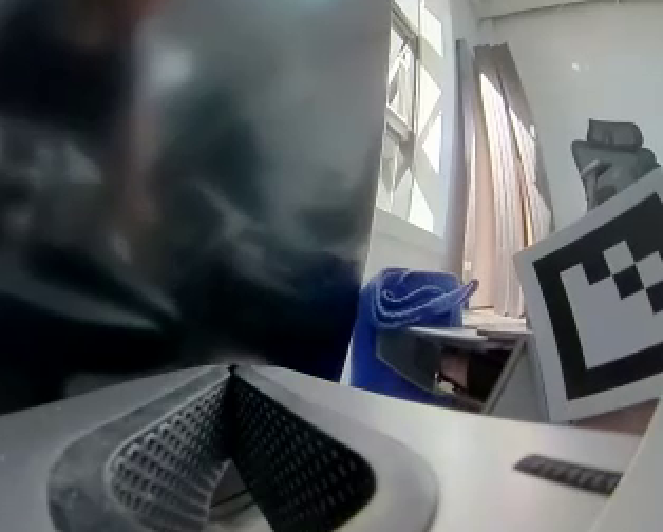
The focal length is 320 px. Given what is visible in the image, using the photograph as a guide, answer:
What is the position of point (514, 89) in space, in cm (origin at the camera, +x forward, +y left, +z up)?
(195.5, -130.0, 110.6)

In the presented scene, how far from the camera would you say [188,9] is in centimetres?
8.7

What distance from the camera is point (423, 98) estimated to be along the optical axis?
2143 mm

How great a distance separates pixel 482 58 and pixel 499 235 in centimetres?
125.0

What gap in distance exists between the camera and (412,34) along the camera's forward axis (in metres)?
2.109

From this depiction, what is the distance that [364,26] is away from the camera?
7.41 inches

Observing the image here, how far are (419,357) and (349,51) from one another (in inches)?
7.42

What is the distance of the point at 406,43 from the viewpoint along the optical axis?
214.2cm

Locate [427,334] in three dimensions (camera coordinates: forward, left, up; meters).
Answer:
(0.194, -0.056, -0.040)

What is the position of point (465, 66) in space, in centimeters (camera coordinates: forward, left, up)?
(205.2, -103.3, 134.7)

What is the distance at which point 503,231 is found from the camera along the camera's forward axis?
211.6 centimetres

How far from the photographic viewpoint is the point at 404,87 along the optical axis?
2.182 meters

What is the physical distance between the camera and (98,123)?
0.073 m

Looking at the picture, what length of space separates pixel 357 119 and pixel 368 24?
75 mm

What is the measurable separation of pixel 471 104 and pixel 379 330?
2.334 m

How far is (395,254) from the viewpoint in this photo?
156.3 centimetres

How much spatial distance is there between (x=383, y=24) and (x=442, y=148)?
2.084m

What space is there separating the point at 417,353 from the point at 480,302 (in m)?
2.177
